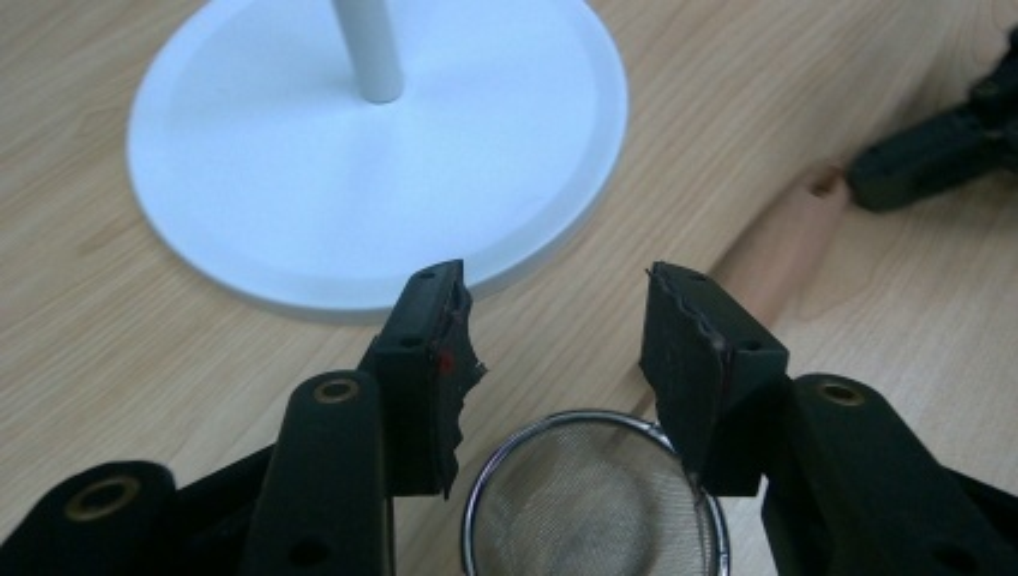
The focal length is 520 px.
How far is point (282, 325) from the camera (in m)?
0.189
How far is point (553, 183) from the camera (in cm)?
20.3
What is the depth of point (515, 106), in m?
0.221
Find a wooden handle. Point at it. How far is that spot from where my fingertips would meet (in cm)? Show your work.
Where the fingertips would meet: at (553, 323), depth ≈ 11.4 cm
Wooden handle: at (771, 258), depth ≈ 19.9 cm
Ahead = object depth − fingertip depth = 19.9 − 11.4 = 8.5 cm
Right of the fingertips ≈ 9.1 cm
Down from the fingertips ≈ -1.9 cm
Distance = √(ahead² + right² + down²) = √(8.5² + 9.1² + (-1.9)²) = 12.6 cm
